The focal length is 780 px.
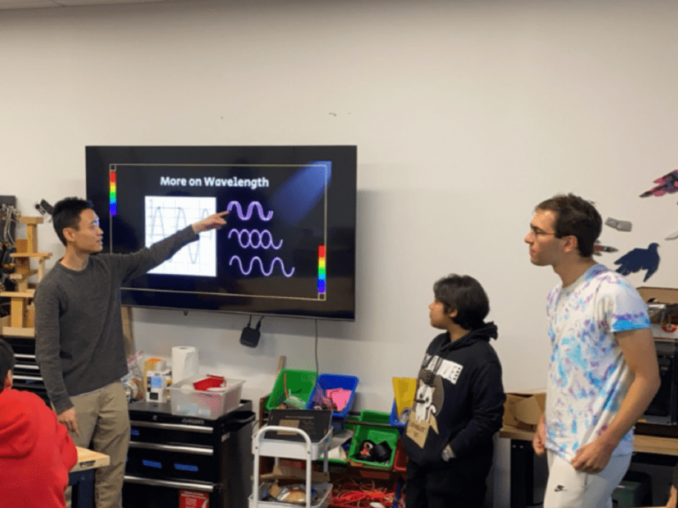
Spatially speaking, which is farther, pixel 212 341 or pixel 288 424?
pixel 212 341

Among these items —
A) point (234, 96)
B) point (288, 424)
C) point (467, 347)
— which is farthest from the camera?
point (234, 96)

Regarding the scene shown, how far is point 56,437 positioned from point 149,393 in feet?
5.58

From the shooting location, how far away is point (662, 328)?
11.1 feet

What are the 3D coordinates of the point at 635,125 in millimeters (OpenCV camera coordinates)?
(1387, -600, 3693)

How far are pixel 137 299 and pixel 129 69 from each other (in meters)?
1.30

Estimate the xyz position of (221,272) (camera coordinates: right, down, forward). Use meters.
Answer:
(-0.62, 0.10, 4.09)

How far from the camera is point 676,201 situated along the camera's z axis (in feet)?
12.0

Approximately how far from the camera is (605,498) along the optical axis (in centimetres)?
237

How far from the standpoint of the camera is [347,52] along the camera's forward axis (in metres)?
4.04

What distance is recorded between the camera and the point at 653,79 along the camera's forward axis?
3666 millimetres

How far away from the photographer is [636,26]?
3677 millimetres

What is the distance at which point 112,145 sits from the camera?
14.5 feet

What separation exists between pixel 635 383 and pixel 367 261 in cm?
198

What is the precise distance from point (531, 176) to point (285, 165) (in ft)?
3.97

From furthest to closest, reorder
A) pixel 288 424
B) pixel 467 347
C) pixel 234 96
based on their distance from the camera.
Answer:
pixel 234 96, pixel 288 424, pixel 467 347

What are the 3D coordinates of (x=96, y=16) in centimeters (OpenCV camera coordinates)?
(-138, -135, 440)

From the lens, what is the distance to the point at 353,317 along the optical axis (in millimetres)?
3896

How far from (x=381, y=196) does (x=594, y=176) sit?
1.04m

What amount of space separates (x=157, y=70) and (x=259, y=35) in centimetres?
62

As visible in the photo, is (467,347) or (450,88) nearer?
(467,347)

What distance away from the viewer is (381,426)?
379cm

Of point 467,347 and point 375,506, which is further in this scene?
point 375,506
